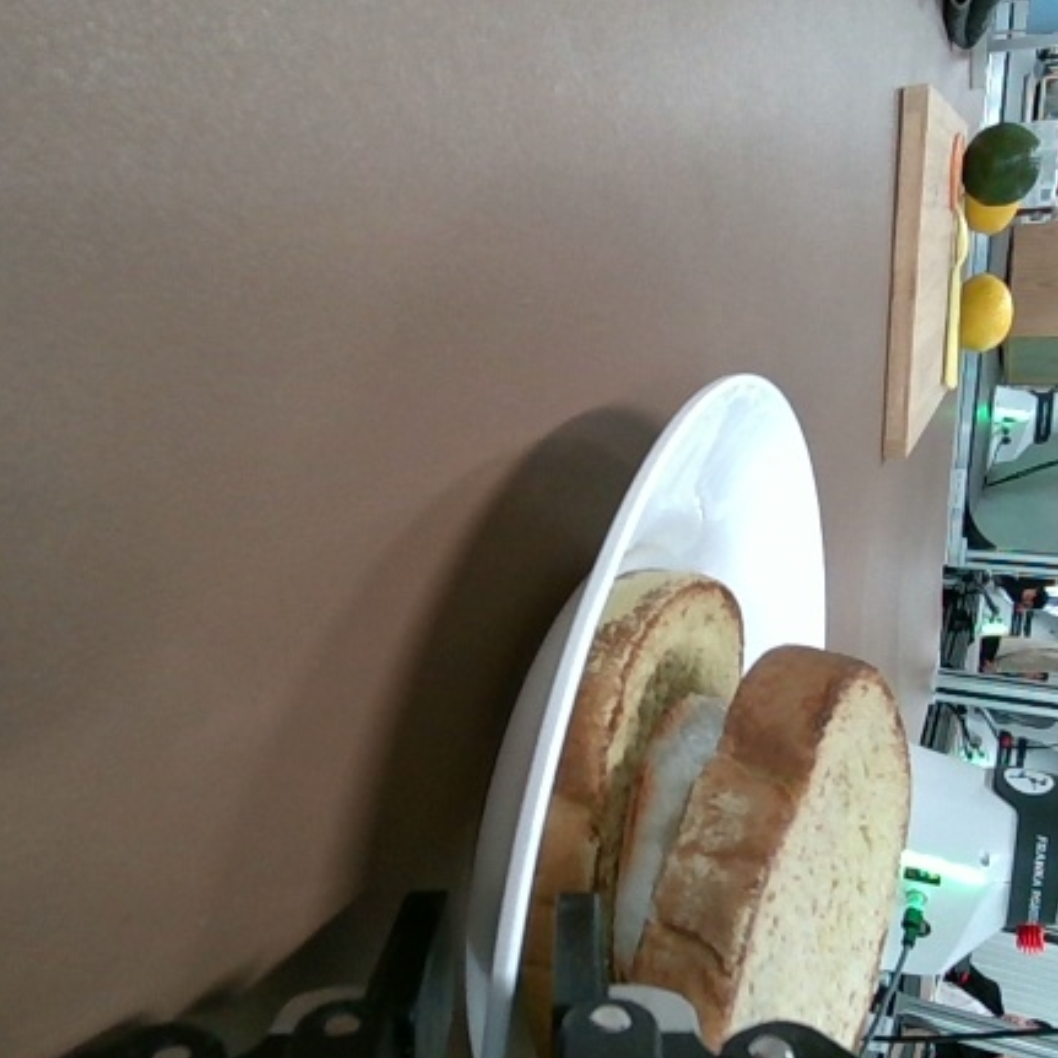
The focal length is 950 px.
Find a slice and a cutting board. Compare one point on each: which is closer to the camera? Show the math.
Slice: at (769, 916), depth ≈ 15.8 cm
Cutting board: at (911, 396), depth ≈ 67.3 cm
Compare the depths: 15.8 < 67.3
Answer: slice
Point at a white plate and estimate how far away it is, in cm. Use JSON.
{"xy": [720, 499], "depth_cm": 23.6}
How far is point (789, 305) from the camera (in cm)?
36.9
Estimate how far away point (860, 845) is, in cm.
19.7
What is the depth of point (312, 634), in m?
0.132
